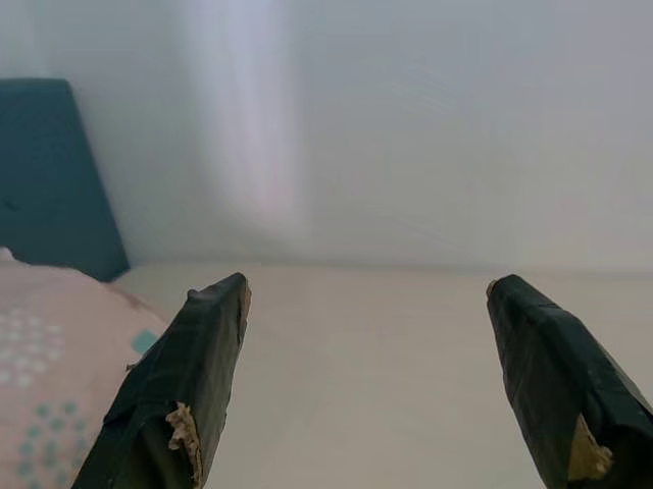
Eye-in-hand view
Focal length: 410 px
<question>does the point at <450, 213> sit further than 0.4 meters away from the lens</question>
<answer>Yes.</answer>
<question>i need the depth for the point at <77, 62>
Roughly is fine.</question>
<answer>~0.86 meters.</answer>
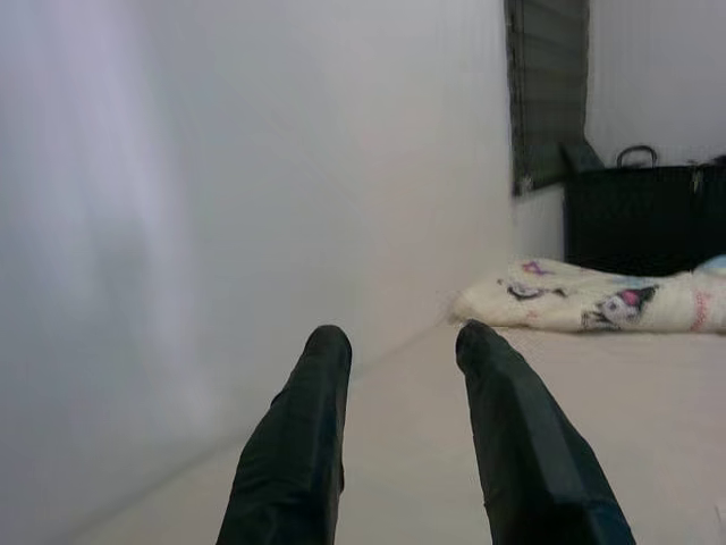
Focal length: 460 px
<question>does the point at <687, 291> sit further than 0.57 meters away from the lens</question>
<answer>Yes.</answer>
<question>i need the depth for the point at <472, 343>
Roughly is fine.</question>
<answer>~0.10 meters.</answer>
